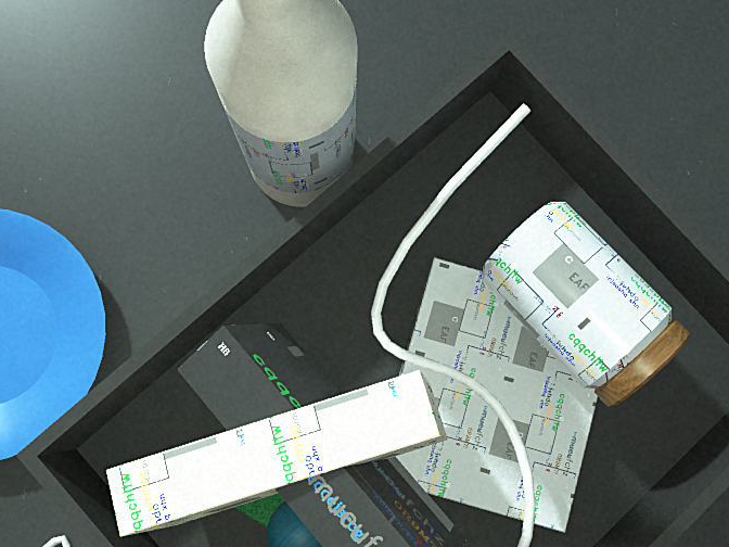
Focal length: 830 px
I'd like the distance from the camera to the point at (272,63).
Options: 0.059 m | 0.109 m | 0.203 m | 0.378 m
-> 0.378 m
farther from camera: the jar at (584,303) than the point at (17,330)?
Options: Yes | No
-> No
What's the camera's distance to the point at (358,98)?
Options: 1.278 m | 2.691 m | 0.607 m
-> 0.607 m
What's the z-distance of the box at (519,380) from the camera?
Options: 0.252 m | 0.549 m
-> 0.549 m
The point at (376,433) vs the point at (16,266): is the first one farther from the camera?
Options: No | Yes
-> No
In this picture, how far from the camera is the point at (617,473)?
Options: 0.819 m | 0.567 m
-> 0.567 m
